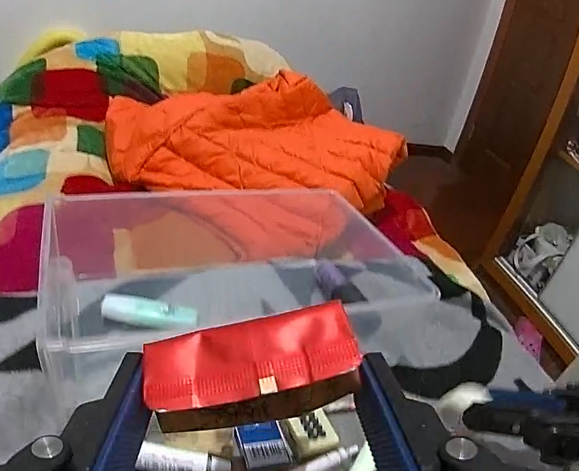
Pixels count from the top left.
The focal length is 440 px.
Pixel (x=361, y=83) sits 83.5 inches from the camera.
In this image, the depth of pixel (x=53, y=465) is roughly 2.4 inches.
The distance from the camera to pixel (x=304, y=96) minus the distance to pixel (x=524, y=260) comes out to -29.1 inches.
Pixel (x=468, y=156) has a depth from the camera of 96.3 inches.
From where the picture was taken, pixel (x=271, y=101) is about 29.3 inches away.
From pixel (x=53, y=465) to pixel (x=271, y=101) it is 29.0 inches.
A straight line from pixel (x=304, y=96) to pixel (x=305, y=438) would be 26.3 inches long.
